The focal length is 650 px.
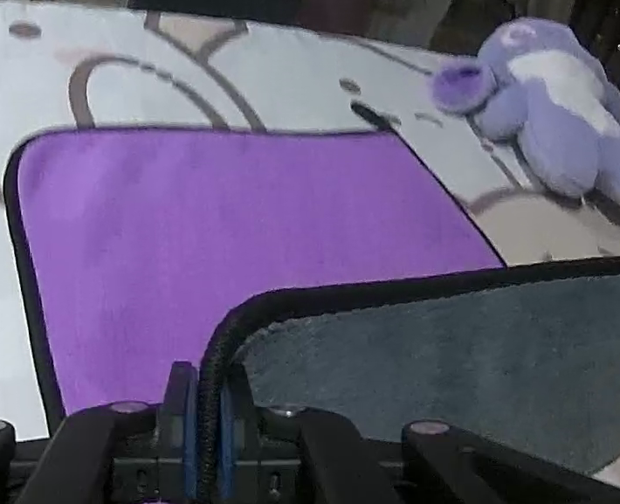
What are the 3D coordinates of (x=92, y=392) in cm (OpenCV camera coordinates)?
(-8.1, 5.4, 23.3)

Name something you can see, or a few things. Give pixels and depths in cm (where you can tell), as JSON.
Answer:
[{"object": "grey underside", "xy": [474, 357]}, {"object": "purple towel", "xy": [214, 219], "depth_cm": 33.3}]

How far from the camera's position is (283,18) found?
126.9 centimetres

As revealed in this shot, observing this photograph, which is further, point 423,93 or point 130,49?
point 423,93

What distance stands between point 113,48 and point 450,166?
10.36 inches

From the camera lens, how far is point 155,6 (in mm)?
1104

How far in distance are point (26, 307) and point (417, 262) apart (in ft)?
0.715

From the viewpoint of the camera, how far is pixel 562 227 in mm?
489

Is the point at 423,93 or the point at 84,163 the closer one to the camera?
the point at 84,163

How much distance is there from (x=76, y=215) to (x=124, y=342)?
0.077 meters

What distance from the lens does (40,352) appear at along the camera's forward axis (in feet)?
0.779

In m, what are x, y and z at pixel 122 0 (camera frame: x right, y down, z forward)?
(-0.572, -0.793, 1.882)

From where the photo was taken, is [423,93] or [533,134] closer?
[533,134]

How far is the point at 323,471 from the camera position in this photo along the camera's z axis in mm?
86

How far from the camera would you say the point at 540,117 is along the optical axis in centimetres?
51.5

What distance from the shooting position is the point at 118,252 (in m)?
0.290

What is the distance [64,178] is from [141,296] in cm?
8.4

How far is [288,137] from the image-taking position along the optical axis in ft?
1.377
